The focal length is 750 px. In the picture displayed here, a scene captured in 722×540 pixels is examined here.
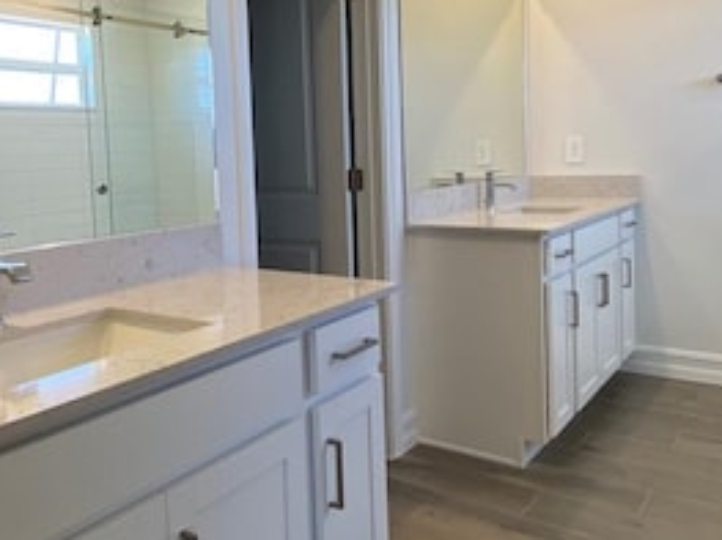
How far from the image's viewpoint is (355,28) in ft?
8.64

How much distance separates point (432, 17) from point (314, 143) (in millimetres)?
729

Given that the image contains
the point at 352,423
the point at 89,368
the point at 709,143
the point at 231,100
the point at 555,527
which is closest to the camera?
the point at 89,368

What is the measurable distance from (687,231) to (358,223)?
5.75ft

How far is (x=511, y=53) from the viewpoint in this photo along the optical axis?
3.71 meters

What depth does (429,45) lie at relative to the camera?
9.69 feet

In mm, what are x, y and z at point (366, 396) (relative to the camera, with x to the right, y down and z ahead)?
(3, 261, 1647)

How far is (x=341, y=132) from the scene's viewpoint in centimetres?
271

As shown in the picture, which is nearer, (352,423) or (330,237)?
(352,423)

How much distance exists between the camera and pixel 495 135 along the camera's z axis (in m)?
3.52

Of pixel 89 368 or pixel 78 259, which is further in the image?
pixel 78 259

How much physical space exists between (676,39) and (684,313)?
1.29 metres

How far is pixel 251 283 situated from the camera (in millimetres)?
1744

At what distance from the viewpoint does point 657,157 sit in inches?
144

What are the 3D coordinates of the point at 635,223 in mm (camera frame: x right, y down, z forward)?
(1286, -244, 3682)

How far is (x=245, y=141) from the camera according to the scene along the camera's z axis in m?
1.99

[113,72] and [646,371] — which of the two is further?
[646,371]

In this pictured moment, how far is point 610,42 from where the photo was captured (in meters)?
3.65

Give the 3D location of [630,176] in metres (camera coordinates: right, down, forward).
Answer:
(1.28, -0.47, 3.72)

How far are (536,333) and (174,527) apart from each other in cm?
177

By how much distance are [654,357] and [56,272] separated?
3.08 metres

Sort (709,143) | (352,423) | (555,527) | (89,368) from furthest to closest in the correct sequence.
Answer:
1. (709,143)
2. (555,527)
3. (352,423)
4. (89,368)

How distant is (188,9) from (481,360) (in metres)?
1.65
